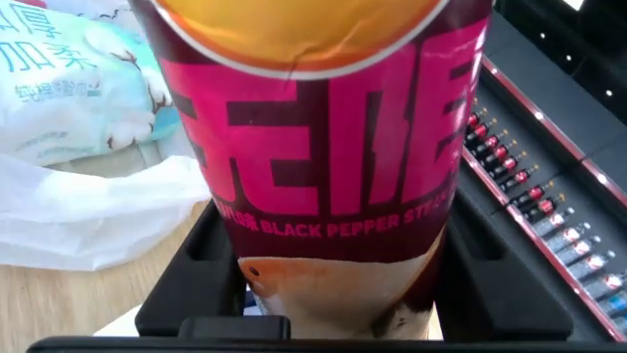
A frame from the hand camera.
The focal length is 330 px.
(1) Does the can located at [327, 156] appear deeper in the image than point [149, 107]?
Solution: no
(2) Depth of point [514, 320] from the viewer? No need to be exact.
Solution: 0.06 meters
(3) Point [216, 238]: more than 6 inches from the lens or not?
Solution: no
